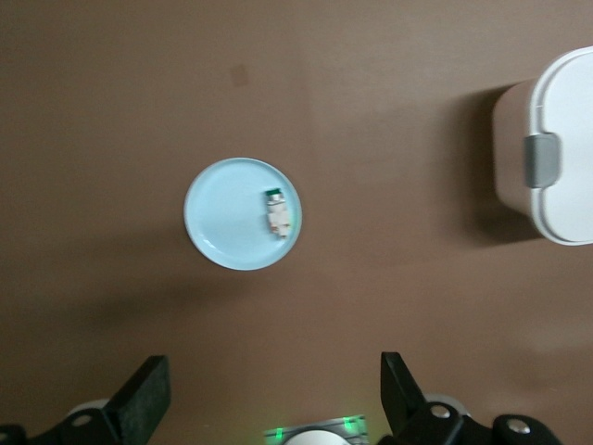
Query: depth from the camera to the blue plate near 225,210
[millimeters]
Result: 589 millimeters
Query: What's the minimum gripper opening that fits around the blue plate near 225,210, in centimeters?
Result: 18.8 centimeters
